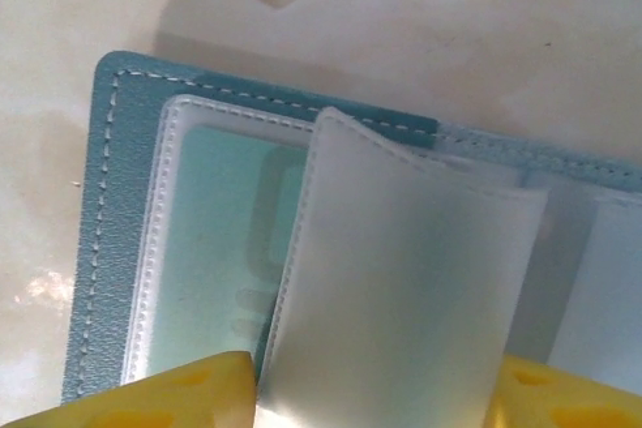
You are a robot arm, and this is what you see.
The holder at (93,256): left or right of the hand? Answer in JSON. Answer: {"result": "left"}
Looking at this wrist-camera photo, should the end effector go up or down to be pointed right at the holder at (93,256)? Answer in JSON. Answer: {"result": "up"}
